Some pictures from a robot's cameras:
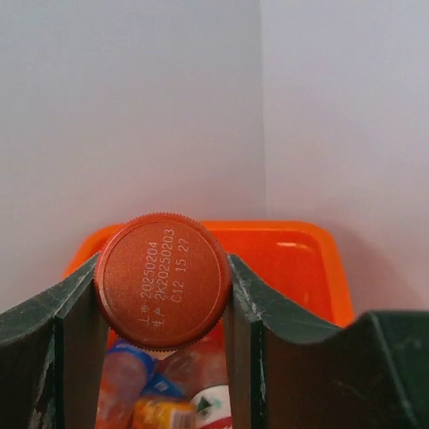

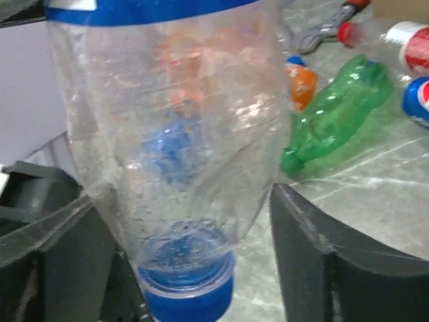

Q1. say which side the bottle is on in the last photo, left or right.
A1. right

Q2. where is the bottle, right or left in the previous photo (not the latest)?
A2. left

